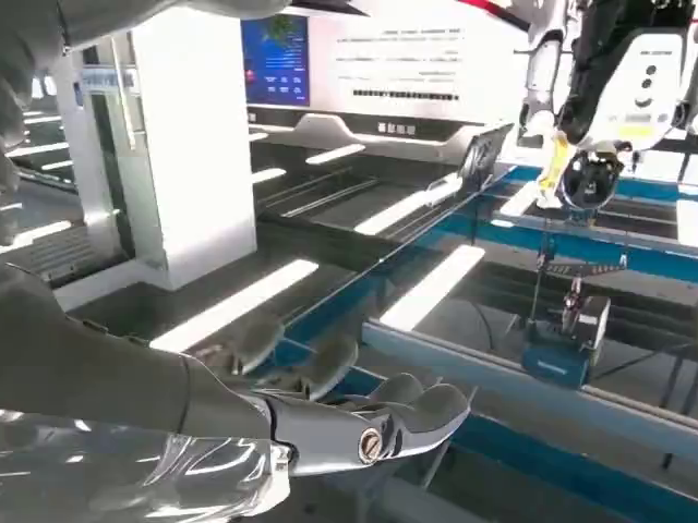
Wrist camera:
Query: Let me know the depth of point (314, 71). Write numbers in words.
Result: Eight hundred four centimetres
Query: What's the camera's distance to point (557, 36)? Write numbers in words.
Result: One hundred sixty centimetres
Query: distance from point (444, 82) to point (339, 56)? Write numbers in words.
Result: One hundred eighty-one centimetres
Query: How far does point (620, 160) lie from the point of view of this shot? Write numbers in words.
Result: One hundred eighty-one centimetres
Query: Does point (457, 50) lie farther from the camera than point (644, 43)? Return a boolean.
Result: True
